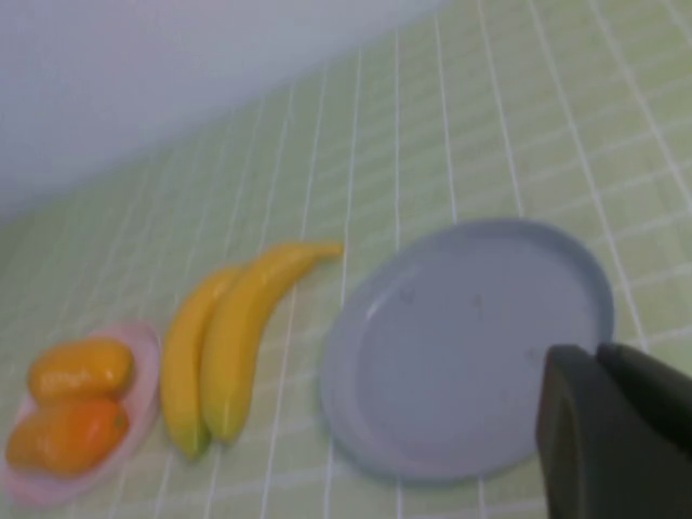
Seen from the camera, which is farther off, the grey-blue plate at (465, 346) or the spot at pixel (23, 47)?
The spot at pixel (23, 47)

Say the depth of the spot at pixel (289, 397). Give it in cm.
46 centimetres

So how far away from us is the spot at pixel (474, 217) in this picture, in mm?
494 millimetres

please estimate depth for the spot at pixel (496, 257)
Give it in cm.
45 centimetres

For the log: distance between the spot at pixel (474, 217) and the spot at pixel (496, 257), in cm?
6 centimetres

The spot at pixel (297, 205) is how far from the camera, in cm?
64 centimetres

